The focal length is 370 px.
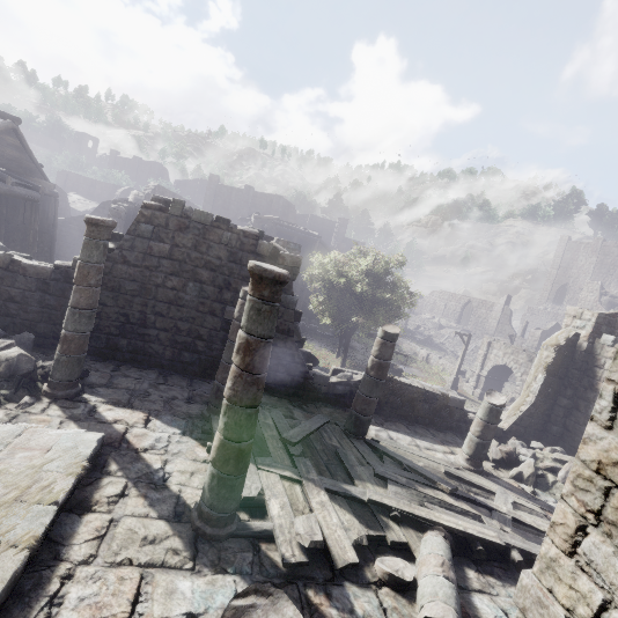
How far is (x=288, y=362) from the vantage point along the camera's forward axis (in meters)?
11.7

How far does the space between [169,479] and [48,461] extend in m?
1.85

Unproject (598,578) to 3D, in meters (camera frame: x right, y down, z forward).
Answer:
(2.09, 1.94, 2.72)

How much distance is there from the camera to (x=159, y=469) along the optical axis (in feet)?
21.4

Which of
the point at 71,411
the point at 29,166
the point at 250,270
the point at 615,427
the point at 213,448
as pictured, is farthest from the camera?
the point at 29,166

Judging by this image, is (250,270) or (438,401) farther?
(438,401)

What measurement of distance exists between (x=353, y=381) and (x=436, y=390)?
10.2 feet

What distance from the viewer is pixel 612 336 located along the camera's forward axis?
1284 cm

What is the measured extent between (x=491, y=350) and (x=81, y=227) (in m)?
35.9

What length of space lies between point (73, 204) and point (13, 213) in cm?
2783

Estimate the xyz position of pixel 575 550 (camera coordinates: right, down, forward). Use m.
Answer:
(2.06, 1.87, 2.92)

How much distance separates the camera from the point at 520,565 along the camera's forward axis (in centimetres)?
658

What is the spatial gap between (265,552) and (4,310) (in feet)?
31.0

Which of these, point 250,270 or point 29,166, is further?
point 29,166

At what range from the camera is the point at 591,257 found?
196ft

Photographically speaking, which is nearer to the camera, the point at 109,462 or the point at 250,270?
the point at 250,270

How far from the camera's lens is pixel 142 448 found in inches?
274

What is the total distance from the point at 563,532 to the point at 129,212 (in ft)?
88.4

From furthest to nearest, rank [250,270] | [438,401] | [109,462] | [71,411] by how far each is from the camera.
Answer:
[438,401] > [71,411] > [109,462] > [250,270]

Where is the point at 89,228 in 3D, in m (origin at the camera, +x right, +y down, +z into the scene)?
(-4.57, -1.68, 7.63)

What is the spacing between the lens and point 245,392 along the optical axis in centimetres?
515

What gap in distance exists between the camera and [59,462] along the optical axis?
215 inches

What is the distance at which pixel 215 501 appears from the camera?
17.4ft
